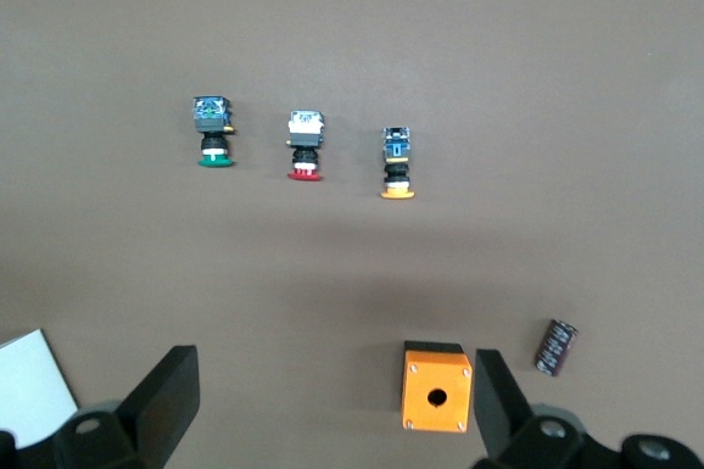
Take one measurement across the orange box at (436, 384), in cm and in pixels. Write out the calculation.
Actual size ≈ 9.5 cm
Endpoints: (434, 430), (439, 343)
Apparent size = √((439 - 434)² + (430 - 343)²) = 87 px
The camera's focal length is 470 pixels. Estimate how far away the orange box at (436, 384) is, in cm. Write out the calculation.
Distance from the camera = focal length × actual size / apparent size = 470 × 9.5 / 87 = 51.3 cm
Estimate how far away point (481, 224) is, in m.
0.571
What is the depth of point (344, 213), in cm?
57.0
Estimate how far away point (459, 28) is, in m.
0.550
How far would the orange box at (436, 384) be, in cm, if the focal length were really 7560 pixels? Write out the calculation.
Distance from the camera = focal length × actual size / apparent size = 7560 × 9.5 / 87 = 825.5 cm
